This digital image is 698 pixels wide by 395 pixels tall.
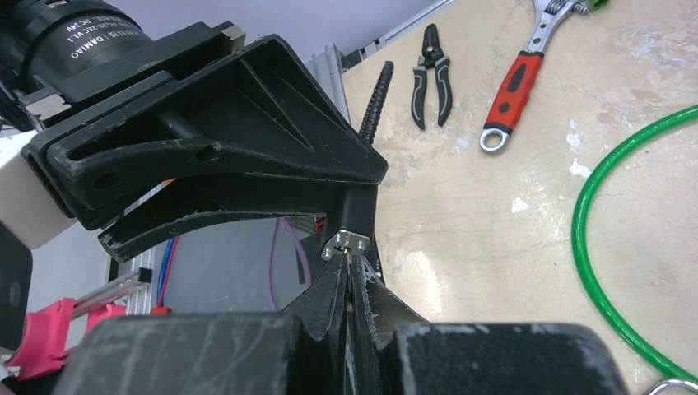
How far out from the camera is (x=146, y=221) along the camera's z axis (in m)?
0.159

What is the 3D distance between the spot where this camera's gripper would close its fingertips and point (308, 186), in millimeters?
60

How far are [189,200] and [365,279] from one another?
0.342ft

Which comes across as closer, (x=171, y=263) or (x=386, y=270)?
(x=386, y=270)

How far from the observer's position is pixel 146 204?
162 millimetres

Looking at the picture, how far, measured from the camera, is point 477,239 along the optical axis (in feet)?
1.323

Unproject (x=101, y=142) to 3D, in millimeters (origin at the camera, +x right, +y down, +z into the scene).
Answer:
(-80, -19, 111)

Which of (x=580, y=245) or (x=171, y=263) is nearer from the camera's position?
(x=580, y=245)

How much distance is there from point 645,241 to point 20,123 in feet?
1.452

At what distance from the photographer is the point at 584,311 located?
329mm

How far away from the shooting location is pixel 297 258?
20.85 inches

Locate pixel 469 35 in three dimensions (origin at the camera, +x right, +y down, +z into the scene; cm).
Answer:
(16.0, -23.4, 49.8)

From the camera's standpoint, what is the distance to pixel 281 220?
0.569 meters

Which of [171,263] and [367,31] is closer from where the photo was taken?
[367,31]

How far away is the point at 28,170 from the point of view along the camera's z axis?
0.121 metres

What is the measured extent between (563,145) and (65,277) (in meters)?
2.742

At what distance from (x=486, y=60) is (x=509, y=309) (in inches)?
12.50

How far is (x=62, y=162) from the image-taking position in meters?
0.102

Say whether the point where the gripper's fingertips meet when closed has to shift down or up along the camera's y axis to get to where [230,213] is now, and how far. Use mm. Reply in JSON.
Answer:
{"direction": "up", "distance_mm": 21}

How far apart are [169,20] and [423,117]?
433mm

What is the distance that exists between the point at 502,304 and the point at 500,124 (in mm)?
204

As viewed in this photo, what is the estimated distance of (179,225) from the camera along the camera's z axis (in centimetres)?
16.7

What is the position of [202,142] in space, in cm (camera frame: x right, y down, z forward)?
(-5.4, -2.1, 12.5)

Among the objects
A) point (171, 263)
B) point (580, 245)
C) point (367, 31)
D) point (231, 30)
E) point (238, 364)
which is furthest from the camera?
point (171, 263)

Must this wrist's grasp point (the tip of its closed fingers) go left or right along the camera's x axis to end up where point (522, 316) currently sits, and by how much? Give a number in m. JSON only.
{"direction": "right", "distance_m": 0.169}

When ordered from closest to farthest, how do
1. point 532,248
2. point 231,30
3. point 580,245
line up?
point 231,30 → point 580,245 → point 532,248

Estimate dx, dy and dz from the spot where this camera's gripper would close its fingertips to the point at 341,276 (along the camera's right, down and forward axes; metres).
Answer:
(-0.003, -0.003, -0.037)
